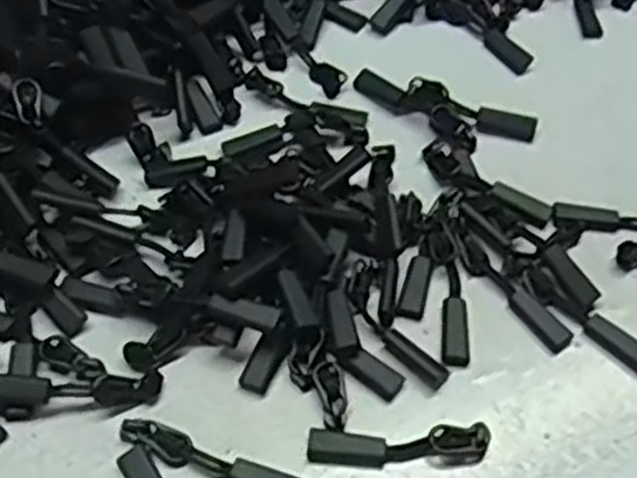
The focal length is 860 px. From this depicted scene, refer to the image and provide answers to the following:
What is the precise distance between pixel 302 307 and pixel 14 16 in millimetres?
151

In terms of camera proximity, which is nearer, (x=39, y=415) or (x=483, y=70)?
(x=39, y=415)

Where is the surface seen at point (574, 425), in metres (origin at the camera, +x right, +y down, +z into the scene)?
(0.080, 0.059, 0.269)

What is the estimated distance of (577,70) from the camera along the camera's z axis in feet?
1.214

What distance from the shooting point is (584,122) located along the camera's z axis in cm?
35.2

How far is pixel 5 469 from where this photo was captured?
0.255 meters

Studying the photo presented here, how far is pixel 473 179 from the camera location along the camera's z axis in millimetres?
322

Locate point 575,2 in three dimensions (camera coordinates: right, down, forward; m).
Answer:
(0.117, -0.107, 0.393)

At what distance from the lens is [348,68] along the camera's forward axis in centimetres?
36.0

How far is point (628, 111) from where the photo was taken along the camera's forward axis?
1.178 ft

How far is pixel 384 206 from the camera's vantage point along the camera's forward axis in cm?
30.7

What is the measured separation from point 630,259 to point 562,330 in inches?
1.60

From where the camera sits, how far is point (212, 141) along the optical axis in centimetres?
33.7

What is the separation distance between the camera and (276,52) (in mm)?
364

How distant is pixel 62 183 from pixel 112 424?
0.092 metres

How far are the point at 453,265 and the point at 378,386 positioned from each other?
5.5cm

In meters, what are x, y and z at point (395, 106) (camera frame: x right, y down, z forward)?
(0.031, -0.054, 0.348)

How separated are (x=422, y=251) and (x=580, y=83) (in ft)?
0.393

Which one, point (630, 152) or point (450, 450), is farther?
point (630, 152)

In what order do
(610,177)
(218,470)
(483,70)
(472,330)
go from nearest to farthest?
(218,470) → (472,330) → (610,177) → (483,70)

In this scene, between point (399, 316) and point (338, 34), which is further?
point (338, 34)

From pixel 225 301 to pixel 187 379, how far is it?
2.8 centimetres

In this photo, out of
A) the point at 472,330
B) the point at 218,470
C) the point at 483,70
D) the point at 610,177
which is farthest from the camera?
the point at 483,70
